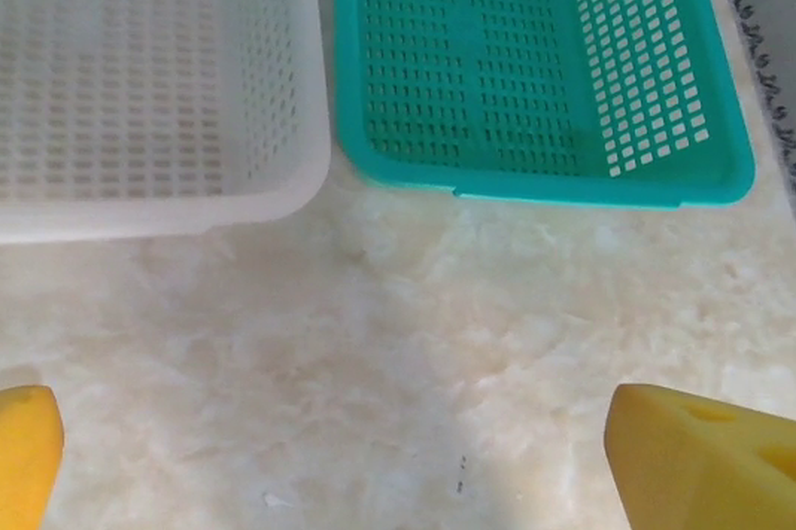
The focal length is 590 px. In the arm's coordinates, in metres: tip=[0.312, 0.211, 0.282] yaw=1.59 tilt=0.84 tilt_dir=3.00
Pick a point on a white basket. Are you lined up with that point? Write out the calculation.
White basket: pixel (78, 24)
Going straight down, the gripper lands at: (248, 419)
Error right in the image ≈ -0.127 m
Error up in the image ≈ 0.248 m
Image right, in the arm's axes = (cos(yaw), sin(yaw)) = (cos(1.59), sin(1.59)) = (-0.019, 1.000)
Image up, in the arm's axes = (-sin(yaw), cos(yaw)) = (-1.000, -0.019)
Move = error right × image right + error up × image up = -0.127 × (-0.019, 1.000) + 0.248 × (-1.000, -0.019) = (-0.246, -0.132) m
New position = tip + move = (0.312, 0.211) + (-0.246, -0.132) = (0.066, 0.079) m
Length of the move = √((-0.246)² + (-0.132)²) = 0.279 m
Lined up (within 0.02 m)? 0.279 ≥ 0.02, so no
